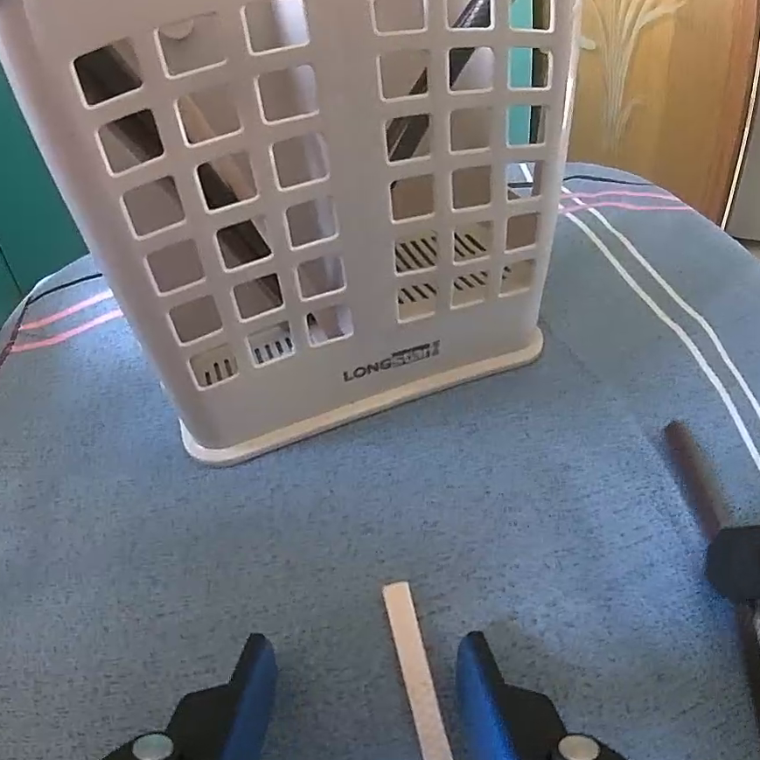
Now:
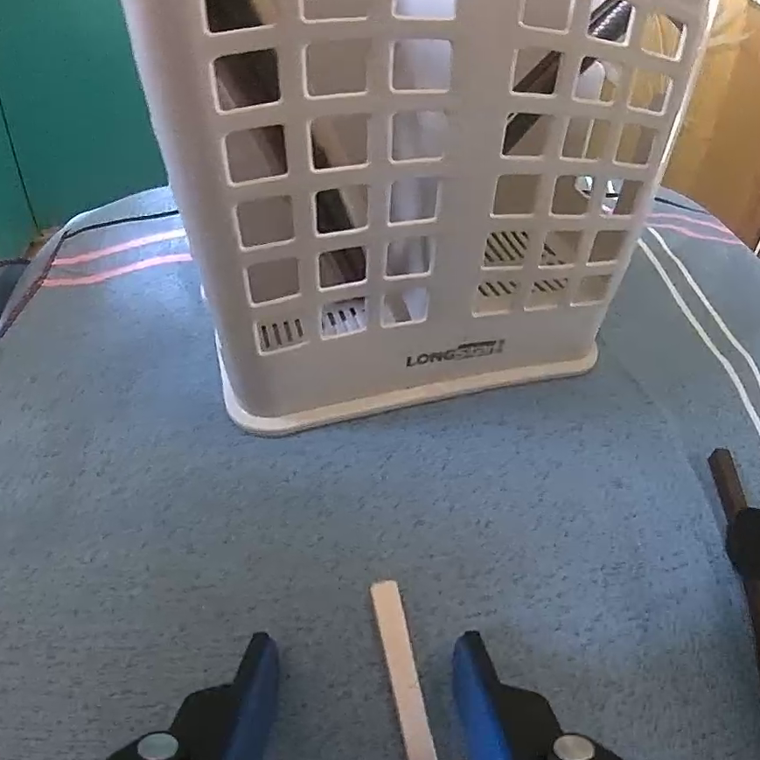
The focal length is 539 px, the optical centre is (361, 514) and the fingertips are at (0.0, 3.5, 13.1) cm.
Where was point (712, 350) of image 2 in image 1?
[662, 318]
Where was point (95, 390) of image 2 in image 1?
[63, 445]
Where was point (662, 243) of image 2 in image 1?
[604, 221]
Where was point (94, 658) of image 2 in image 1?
[76, 689]
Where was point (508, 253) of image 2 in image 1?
[420, 256]
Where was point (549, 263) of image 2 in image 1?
[464, 259]
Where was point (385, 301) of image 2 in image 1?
[309, 322]
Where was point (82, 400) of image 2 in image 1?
[51, 456]
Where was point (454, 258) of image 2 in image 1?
[363, 270]
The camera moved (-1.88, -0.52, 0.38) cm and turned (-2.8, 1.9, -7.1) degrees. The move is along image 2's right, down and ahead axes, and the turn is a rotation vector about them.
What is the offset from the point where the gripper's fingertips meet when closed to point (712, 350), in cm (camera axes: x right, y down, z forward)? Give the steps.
Match in image 1: (662, 318)
Lens distortion: too large to triangulate
Estimated depth ≈ 17.4 cm
Right of the camera ≈ 14.0 cm
Down from the camera ≈ -6.5 cm
From the fingertips = (right, down, depth) − fingertips = (14.0, -6.5, 17.4) − (0.0, 3.5, 13.1) = (14.0, -10.0, 4.3) cm
Between the fingers? no
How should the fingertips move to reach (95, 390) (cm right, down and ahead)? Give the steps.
Match in image 1: (63, 445)
Lens distortion: too large to triangulate
Estimated depth ≈ 16.1 cm
Right of the camera ≈ -8.9 cm
Down from the camera ≈ -4.1 cm
From the fingertips = (right, down, depth) − fingertips = (-8.9, -4.1, 16.1) − (0.0, 3.5, 13.1) = (-8.9, -7.6, 3.0) cm
Between the fingers? no
